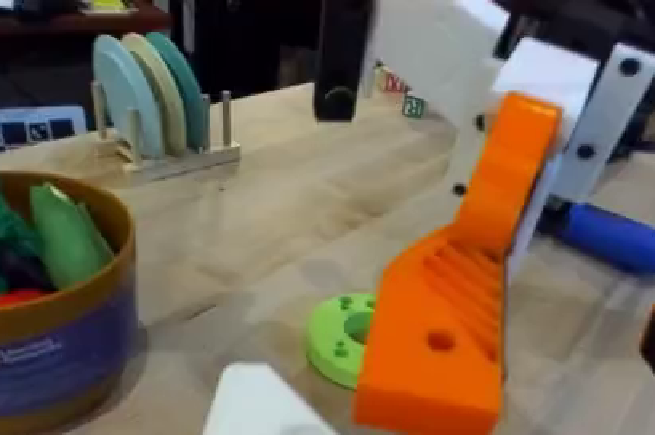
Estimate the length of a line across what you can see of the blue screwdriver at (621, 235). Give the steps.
Actual size ≈ 4.5 cm
Edges: (611, 264), (628, 219)
Apparent size = √((628 - 611)² + (264 - 219)²) = 48 px
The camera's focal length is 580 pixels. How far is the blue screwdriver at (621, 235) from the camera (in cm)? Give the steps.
Depth = focal length · actual size / apparent size = 580 · 4.5 / 48 = 54.4 cm
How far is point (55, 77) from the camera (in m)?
1.370
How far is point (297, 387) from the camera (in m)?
0.380
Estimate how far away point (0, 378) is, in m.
0.281
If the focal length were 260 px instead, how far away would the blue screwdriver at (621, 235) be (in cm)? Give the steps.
Depth = focal length · actual size / apparent size = 260 · 4.5 / 48 = 24.4 cm
